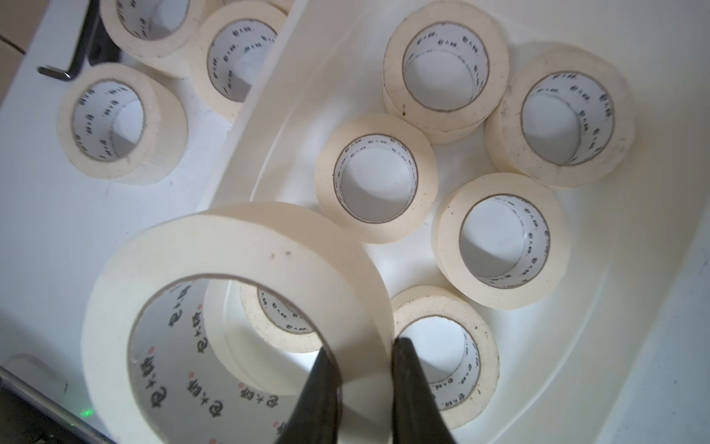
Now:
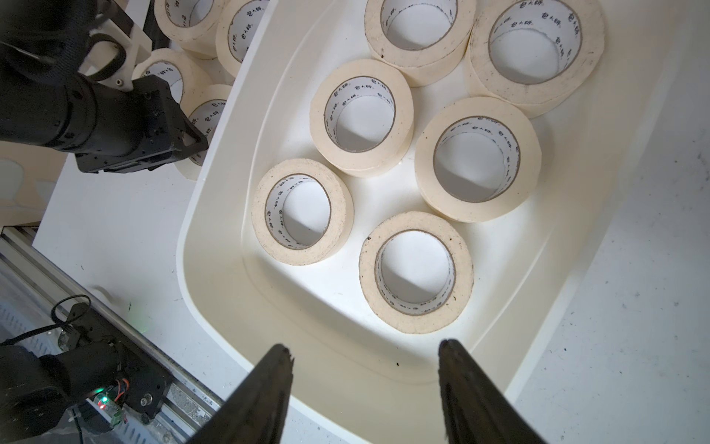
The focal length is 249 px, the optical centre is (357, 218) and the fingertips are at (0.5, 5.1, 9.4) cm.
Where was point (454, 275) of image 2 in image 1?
[478, 366]
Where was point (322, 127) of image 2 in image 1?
[330, 189]
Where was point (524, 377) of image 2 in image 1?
out of view
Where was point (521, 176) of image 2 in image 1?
[550, 263]
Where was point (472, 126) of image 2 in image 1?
[497, 198]
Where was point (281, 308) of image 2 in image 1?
[276, 393]
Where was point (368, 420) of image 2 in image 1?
out of view
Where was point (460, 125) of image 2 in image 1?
[487, 200]
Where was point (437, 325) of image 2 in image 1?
[460, 421]
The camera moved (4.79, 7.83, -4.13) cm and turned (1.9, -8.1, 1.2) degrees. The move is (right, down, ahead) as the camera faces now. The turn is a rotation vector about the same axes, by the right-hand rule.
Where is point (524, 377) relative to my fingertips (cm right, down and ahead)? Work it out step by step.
Same point in image 1: out of view, so can't triangulate
Estimated depth ≈ 18.2 cm
Right of the camera ≈ 12.2 cm
Down from the camera ≈ 10.8 cm
Offset = (right, down, depth) - fingertips = (12.2, 10.8, 18.2) - (0.5, 5.1, 9.4) = (11.7, 5.7, 8.8) cm
Between the fingers? no
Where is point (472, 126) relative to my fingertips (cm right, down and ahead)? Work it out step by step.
Same point in image 1: (497, 198)
Lens distortion: small
With the camera's turn undone = (497, 198) rotated by (-1.9, 8.1, -1.2) degrees = (547, 201)
Parallax in x = 547 - 472 = 75 px
Pixels from centre = 547 - 357 = 190 px
Depth = (focal length × move right - pixels from centre × move ahead) / parallax = (249 × 4.79 - 190 × (-4.13)) / 75 = (1192.71 - (-784.7)) / 75 = 1977.41 / 75 = 26.4 cm
Right of the camera ≈ 12.2 cm
Down from the camera ≈ -9.1 cm
Offset = (right, down, depth) - fingertips = (12.2, -9.1, 26.4) - (0.5, 5.1, 9.4) = (11.7, -14.2, 17.0) cm
Between the fingers? no
